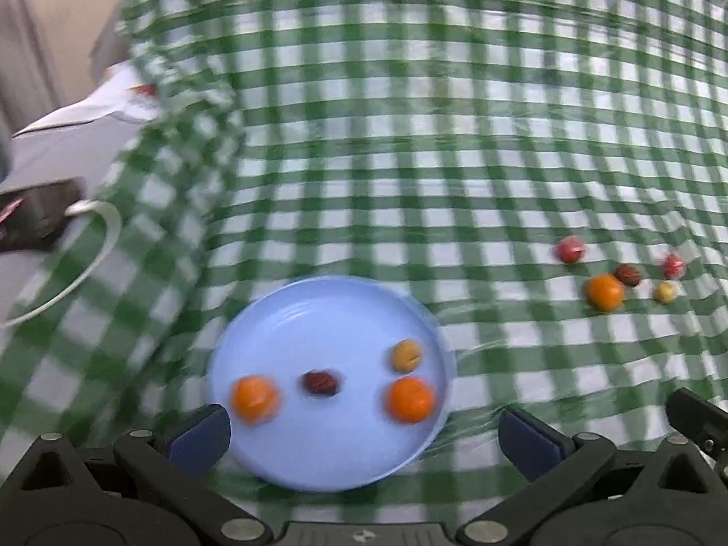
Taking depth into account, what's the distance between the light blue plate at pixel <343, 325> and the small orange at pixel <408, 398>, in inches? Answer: About 3.9 inches.
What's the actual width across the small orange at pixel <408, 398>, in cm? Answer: About 3.9 centimeters.
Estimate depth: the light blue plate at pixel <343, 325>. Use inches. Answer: About 14.9 inches.
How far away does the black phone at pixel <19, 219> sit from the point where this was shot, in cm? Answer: About 24.5 centimeters.
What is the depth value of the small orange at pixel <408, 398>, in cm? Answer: About 31.3 centimeters.
